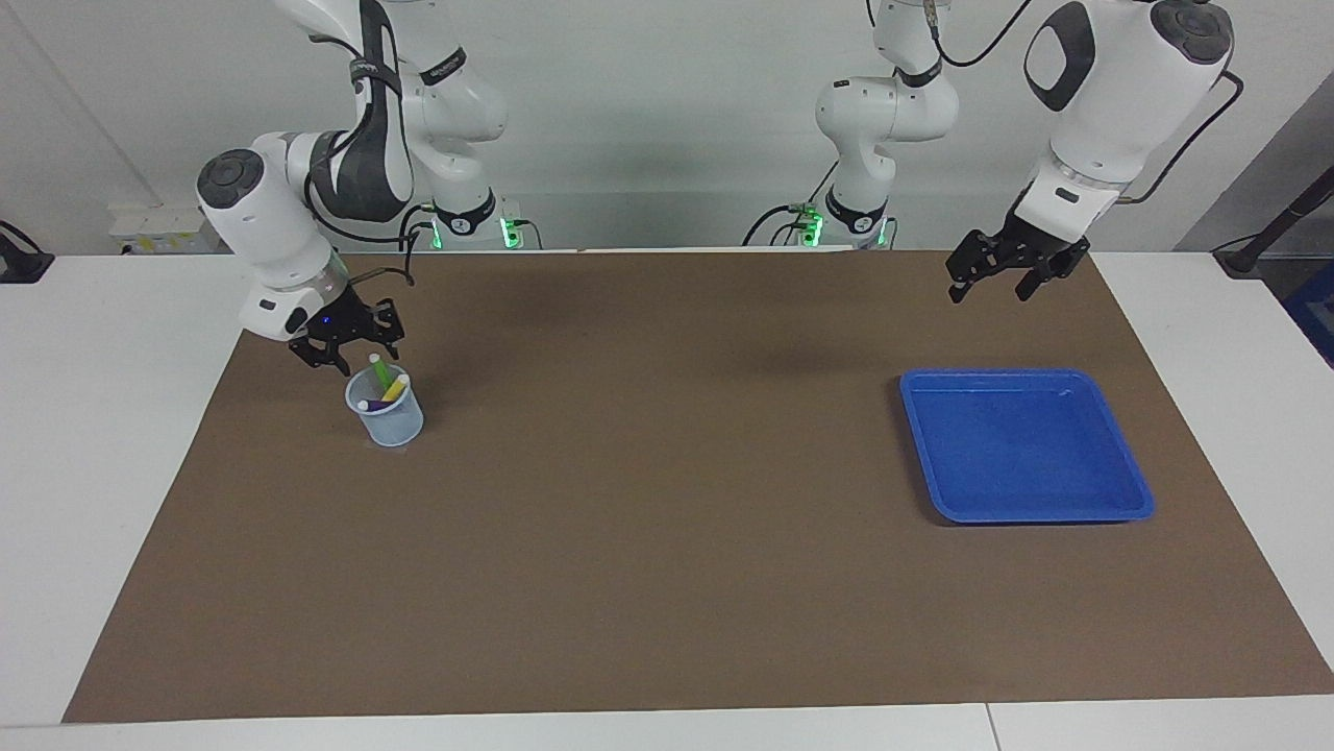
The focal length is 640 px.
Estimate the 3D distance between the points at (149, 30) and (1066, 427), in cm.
206.4
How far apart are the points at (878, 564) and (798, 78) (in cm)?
125.4
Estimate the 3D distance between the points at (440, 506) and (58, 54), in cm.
154.4
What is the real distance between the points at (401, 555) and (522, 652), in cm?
22.3
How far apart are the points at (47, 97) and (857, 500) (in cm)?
210.0
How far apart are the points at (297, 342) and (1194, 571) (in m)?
1.274
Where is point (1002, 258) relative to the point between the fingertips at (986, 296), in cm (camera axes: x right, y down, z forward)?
-2.3, -3.4, -8.1
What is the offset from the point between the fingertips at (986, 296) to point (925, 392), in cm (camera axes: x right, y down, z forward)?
2.2, 12.8, 24.4
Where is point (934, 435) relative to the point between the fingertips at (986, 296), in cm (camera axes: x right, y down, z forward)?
1.8, 19.4, 20.2
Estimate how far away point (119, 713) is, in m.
0.773
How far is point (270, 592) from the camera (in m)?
0.859
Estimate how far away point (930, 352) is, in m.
1.113
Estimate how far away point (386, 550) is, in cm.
89.8
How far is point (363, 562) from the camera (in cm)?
88.5
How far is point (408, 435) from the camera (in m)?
0.992
